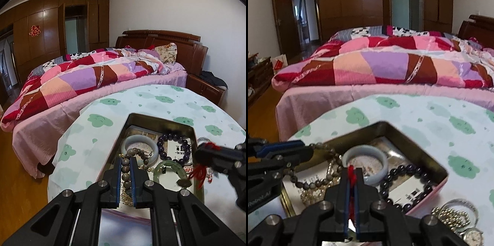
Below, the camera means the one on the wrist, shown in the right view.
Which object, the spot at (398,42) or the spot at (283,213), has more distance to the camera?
spot at (398,42)
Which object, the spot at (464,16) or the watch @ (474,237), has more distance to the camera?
spot at (464,16)
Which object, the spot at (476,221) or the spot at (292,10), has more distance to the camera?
spot at (292,10)
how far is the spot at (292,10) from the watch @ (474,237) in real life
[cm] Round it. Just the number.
437
